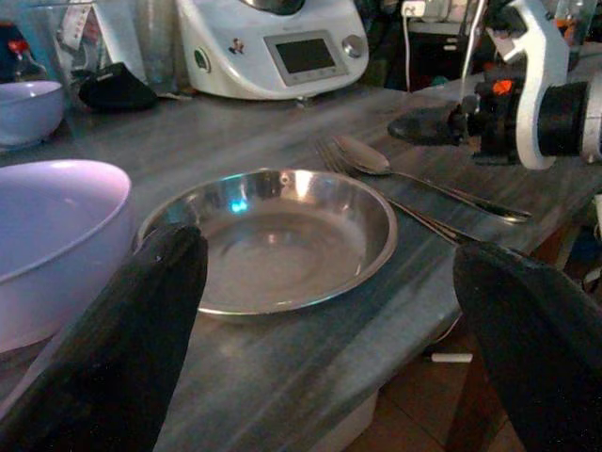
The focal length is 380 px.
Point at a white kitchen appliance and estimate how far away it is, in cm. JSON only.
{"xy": [247, 52], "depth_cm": 53.1}
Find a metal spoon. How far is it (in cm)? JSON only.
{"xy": [367, 159], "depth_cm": 37.5}
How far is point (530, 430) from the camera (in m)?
0.07
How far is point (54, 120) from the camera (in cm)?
47.5
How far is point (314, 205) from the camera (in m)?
0.28
